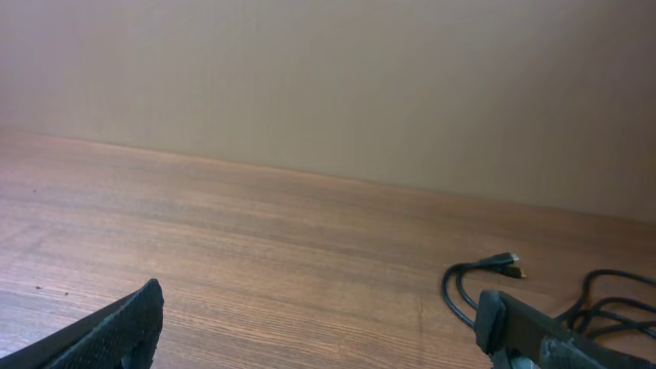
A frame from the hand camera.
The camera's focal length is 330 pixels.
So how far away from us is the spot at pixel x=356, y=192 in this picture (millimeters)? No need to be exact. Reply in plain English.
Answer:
Seen from the camera, the spot at pixel x=356, y=192 lies at a depth of 587 millimetres.
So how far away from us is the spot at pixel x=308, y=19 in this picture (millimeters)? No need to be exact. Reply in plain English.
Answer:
Seen from the camera, the spot at pixel x=308, y=19 lies at a depth of 543 millimetres.
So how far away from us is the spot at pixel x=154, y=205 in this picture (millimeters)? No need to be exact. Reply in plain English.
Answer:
Seen from the camera, the spot at pixel x=154, y=205 lies at a depth of 485 millimetres.
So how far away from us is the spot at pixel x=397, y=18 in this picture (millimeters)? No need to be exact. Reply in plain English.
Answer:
Seen from the camera, the spot at pixel x=397, y=18 lies at a depth of 524 millimetres.
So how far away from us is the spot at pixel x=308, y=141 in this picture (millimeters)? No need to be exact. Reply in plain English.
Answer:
Seen from the camera, the spot at pixel x=308, y=141 lies at a depth of 628 millimetres.
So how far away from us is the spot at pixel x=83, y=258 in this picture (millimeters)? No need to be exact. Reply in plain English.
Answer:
Seen from the camera, the spot at pixel x=83, y=258 lies at a depth of 371 millimetres.
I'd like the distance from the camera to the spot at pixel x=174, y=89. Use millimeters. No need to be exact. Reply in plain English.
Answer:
From the lens, the spot at pixel x=174, y=89 is about 623 millimetres away.
